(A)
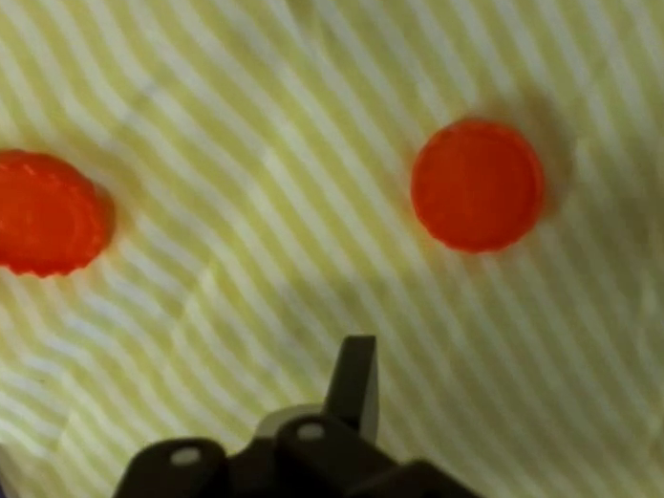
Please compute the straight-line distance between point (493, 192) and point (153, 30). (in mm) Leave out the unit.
80
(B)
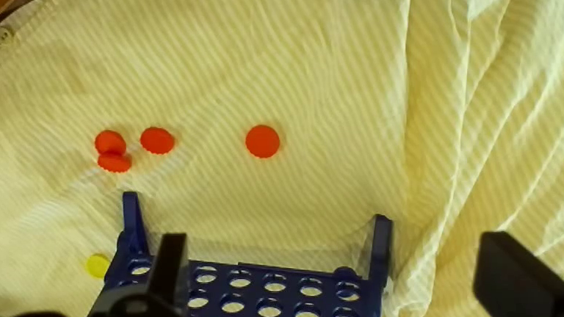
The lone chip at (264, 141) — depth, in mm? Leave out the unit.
500
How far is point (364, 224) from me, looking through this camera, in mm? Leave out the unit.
532
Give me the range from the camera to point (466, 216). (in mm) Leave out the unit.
505
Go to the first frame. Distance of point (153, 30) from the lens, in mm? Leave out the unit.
155
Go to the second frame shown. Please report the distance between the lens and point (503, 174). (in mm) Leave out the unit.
503
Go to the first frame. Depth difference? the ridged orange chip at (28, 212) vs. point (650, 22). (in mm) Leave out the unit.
26
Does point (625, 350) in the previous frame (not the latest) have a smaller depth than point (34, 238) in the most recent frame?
Yes.
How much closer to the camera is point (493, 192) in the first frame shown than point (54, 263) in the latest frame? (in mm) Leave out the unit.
461
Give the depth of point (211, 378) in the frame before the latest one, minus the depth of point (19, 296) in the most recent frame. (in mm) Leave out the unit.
-467
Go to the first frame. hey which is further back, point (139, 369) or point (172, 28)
point (139, 369)
